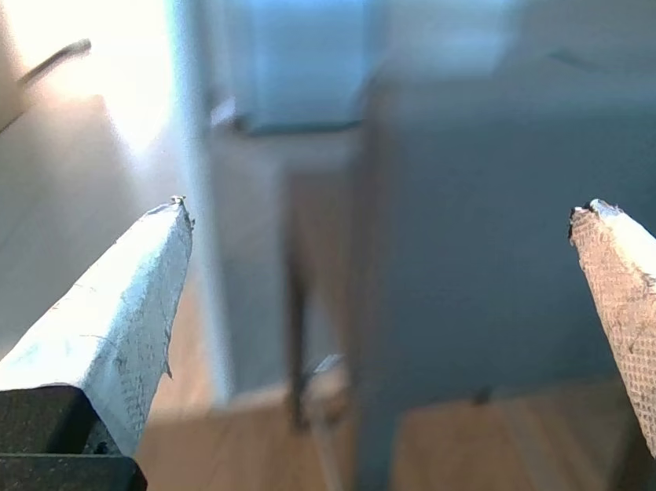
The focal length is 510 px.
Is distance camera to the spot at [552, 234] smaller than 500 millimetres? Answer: yes
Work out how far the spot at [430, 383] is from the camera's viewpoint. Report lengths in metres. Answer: 0.419 metres
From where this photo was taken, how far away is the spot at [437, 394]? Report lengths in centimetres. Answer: 42.9 centimetres
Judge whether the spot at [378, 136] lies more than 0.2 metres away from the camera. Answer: yes
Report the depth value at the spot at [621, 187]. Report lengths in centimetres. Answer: 33.9 centimetres
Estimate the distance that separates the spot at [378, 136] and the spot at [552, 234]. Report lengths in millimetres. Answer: 151 millimetres
